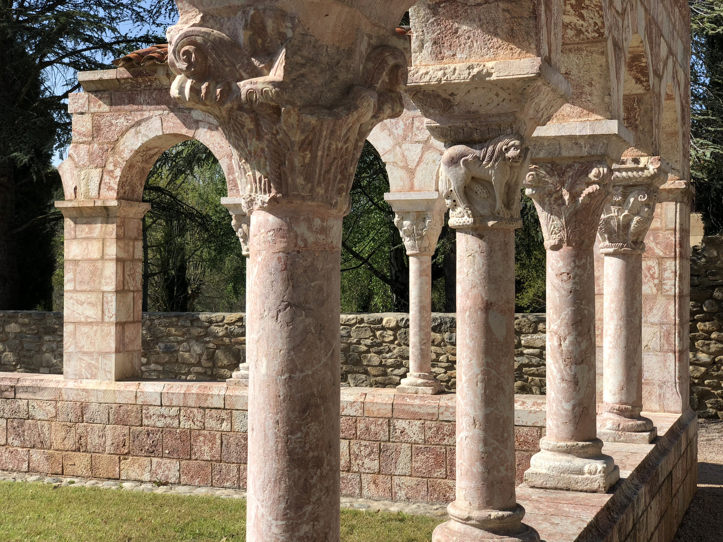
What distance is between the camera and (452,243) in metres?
13.5

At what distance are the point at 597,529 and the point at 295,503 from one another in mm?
2062

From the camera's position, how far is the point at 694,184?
12.0 m

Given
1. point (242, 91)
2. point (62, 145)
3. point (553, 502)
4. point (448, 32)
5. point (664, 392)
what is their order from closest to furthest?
point (242, 91)
point (448, 32)
point (553, 502)
point (664, 392)
point (62, 145)

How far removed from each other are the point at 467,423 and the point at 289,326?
142 cm

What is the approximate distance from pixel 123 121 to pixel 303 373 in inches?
280

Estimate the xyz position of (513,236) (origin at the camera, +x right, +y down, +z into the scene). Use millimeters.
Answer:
(665, -152, 3496)

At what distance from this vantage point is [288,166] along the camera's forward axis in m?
2.26

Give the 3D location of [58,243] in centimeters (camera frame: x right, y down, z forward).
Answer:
(-887, -80, 2333)

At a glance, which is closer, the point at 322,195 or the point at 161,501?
the point at 322,195

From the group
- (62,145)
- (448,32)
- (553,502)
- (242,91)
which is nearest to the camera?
(242,91)

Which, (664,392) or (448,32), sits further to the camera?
(664,392)

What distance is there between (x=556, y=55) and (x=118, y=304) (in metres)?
6.06

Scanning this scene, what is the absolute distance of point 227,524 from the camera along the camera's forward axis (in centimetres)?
634

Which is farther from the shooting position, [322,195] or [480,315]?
[480,315]

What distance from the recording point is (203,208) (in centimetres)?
2572

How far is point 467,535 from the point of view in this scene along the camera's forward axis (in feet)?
10.7

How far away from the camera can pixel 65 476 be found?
26.0 feet

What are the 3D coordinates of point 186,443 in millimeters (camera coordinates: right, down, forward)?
(-1662, 1636, 7566)

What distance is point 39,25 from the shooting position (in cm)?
1377

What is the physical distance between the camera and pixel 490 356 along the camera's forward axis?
3.38 meters

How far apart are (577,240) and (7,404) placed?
6217 mm

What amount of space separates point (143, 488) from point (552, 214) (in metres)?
4.98
